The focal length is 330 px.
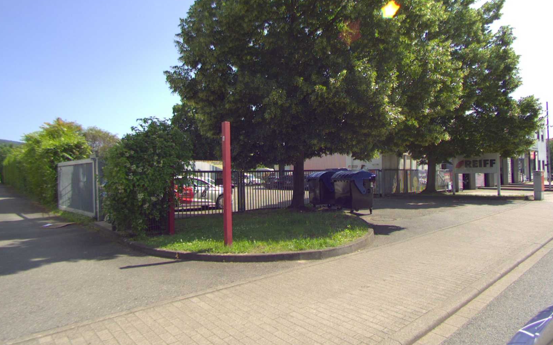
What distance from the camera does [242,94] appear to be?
8.28 m

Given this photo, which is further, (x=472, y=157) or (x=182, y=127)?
(x=472, y=157)

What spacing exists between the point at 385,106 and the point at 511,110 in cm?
1317

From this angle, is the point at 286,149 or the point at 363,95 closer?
the point at 363,95

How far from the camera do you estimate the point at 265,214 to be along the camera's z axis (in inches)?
404

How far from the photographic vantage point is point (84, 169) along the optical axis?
9.56 m

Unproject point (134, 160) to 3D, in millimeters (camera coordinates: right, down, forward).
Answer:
(-2756, -221, 6356)

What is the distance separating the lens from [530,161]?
44639 millimetres

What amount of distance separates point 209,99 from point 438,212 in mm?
8221

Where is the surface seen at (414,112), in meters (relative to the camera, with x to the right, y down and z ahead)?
(3.52, -1.49, 8.65)

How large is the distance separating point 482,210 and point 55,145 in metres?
15.4

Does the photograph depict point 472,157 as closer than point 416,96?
No

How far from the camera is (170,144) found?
654 centimetres

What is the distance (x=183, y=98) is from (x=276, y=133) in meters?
3.02

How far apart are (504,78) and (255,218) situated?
47.1 ft

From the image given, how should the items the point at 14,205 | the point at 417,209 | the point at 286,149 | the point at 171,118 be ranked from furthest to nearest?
the point at 14,205
the point at 417,209
the point at 286,149
the point at 171,118

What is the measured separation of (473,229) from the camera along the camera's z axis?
8.39m

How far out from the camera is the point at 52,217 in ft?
32.8

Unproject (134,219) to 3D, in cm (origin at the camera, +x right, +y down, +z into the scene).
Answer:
(-277, 88, 638)

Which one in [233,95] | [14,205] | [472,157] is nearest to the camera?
[233,95]

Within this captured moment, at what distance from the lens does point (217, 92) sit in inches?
389

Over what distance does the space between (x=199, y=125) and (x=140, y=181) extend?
9.40 feet

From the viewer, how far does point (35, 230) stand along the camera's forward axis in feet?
25.1
